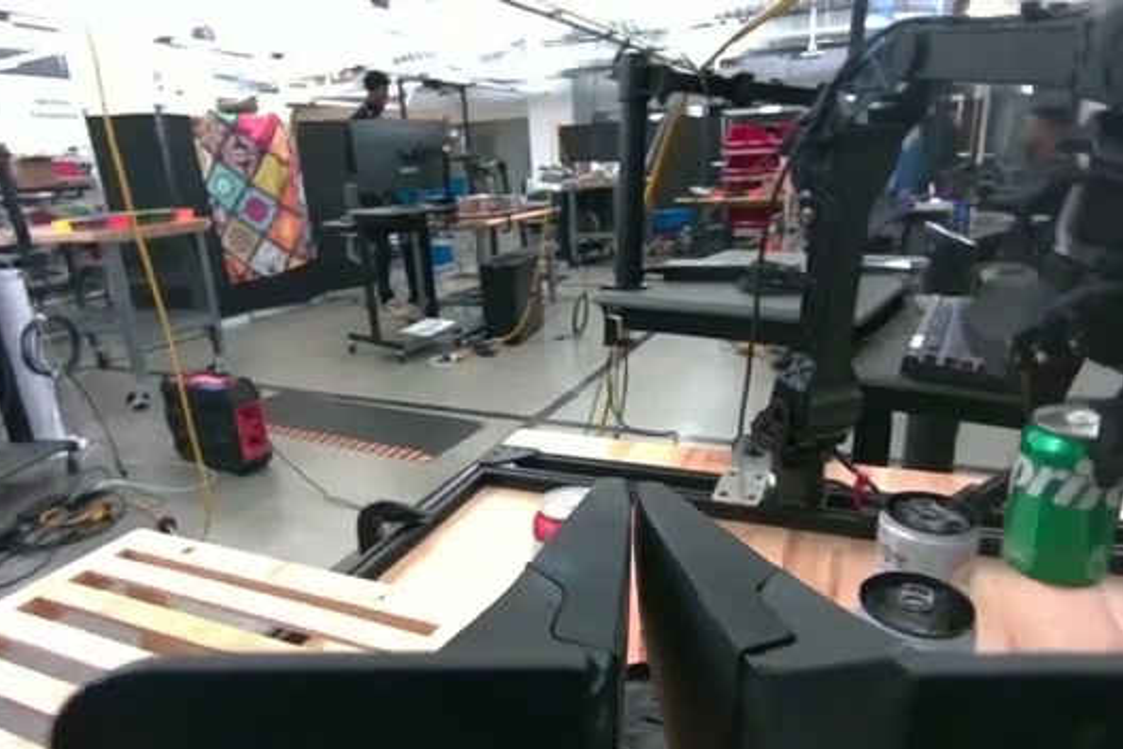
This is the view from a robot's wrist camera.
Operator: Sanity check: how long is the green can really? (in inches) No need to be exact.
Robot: 5 in
